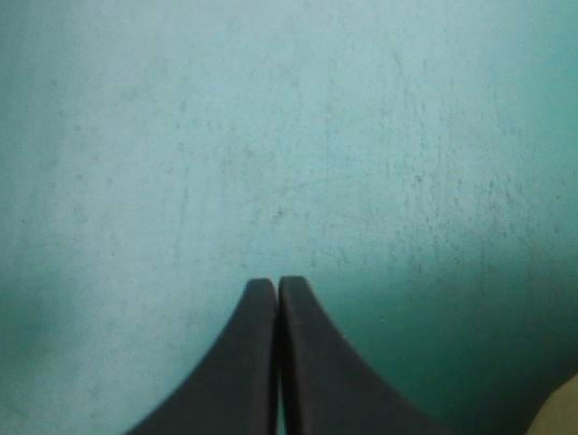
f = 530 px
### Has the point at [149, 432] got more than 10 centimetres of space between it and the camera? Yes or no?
No.

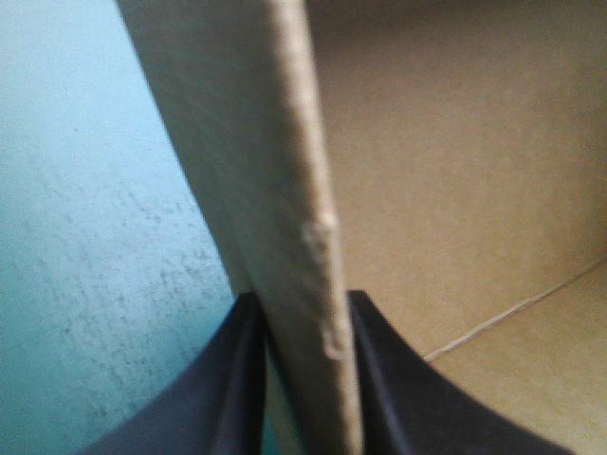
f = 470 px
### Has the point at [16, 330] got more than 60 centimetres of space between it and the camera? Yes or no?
No.

